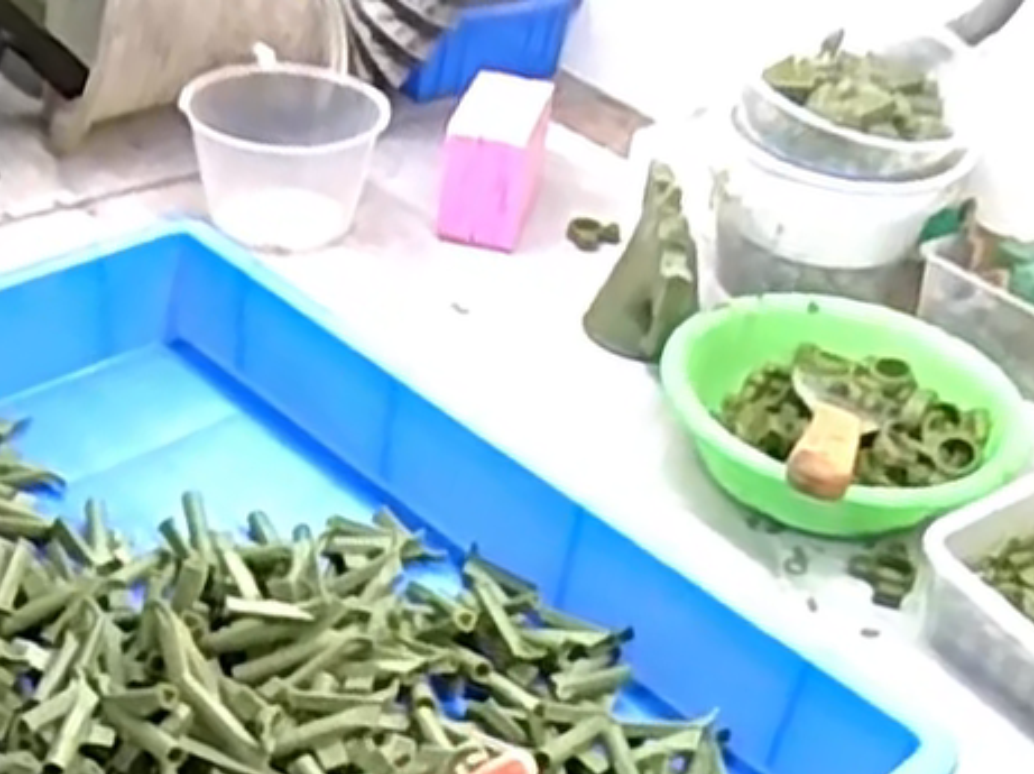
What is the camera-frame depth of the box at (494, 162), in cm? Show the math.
Edge pixels: (508, 74), (475, 247)
True span across the line of sight ≈ 12.7 cm
Span in pixels = sqrt((508 - 475)^2 + (247 - 74)^2) = 176 px
Focal length ≈ 1460 px
Distance = focal length * true span / span in pixels = 1460 * 12.7 / 176 = 105.4 cm
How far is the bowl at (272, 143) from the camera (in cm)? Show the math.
Edge pixels: (178, 106), (391, 108)
True span across the line of sight ≈ 15.5 cm
Span in pixels = sqrt((391 - 178)^2 + (108 - 106)^2) = 213 px
Distance = focal length * true span / span in pixels = 1460 * 15.5 / 213 = 106.2 cm
